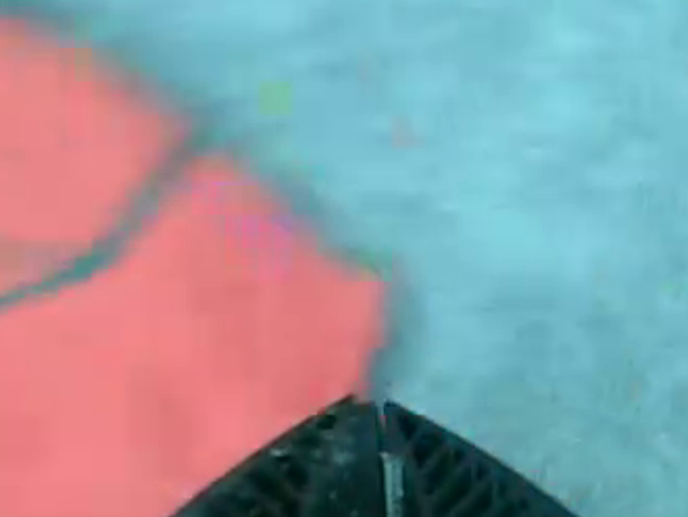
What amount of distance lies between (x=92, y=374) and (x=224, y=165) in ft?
0.15

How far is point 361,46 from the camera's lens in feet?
0.64

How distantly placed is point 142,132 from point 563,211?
88 millimetres

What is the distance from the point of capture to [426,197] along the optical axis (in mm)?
197

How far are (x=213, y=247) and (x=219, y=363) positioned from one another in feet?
0.07

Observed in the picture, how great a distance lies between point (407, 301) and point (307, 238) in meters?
0.02

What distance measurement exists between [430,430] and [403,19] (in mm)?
102

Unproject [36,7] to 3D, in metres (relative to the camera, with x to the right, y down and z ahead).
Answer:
(-0.056, -0.046, 0.186)

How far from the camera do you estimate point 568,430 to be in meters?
0.20

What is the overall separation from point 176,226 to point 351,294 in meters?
0.04

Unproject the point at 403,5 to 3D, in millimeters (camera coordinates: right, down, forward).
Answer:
(12, -52, 198)

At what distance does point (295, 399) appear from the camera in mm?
189

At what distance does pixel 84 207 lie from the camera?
18.5cm

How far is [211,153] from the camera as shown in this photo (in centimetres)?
19.0

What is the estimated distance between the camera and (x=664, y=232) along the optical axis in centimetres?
20.5

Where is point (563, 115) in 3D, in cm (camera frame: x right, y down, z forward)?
(4.7, -3.1, 20.2)

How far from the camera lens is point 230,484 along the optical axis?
0.11 meters

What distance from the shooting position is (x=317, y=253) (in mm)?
193
